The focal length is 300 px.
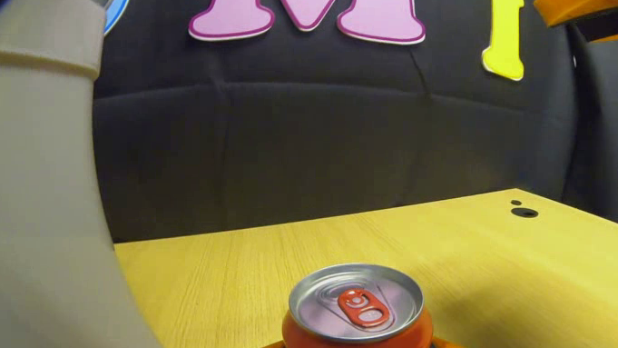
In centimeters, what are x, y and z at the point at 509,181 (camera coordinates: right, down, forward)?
(46.4, 0.6, 56.2)

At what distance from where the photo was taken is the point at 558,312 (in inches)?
7.04

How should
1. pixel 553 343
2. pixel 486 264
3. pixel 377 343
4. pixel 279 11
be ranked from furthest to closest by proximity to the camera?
pixel 279 11, pixel 486 264, pixel 553 343, pixel 377 343

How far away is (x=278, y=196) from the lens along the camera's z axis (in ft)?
1.495

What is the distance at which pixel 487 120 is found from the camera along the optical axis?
19.29 inches

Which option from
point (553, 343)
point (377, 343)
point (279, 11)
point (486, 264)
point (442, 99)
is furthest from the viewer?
point (442, 99)

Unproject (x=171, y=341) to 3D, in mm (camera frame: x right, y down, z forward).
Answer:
(-144, 173, 215)

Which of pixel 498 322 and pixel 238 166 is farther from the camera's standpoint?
pixel 238 166

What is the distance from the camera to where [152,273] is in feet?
1.123

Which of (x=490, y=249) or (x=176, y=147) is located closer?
(x=490, y=249)

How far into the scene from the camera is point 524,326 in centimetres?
17.8

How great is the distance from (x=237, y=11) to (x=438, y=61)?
1.094ft

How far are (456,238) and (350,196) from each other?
0.624 feet

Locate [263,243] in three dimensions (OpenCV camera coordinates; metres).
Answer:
(-0.071, 0.116, 0.425)

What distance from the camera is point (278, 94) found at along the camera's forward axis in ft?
1.312

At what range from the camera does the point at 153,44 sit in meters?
0.326

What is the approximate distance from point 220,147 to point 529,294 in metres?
0.453

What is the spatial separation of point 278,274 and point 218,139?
0.227 meters

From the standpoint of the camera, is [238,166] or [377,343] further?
[238,166]

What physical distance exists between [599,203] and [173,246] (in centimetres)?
104.3

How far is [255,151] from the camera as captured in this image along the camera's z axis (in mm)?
423

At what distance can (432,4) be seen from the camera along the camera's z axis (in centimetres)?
38.9

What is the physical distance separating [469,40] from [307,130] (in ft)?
1.173
